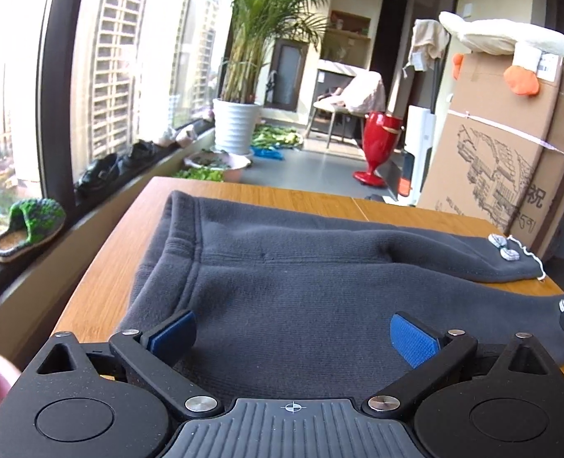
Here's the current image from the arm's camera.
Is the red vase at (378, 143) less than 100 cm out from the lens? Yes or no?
no
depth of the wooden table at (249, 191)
about 37.7 cm
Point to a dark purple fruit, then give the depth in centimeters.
I don't see any dark purple fruit in this image.
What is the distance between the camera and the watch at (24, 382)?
I'd need a view that shows the watch, and this one doesn't.
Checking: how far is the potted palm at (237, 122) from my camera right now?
about 182.8 cm
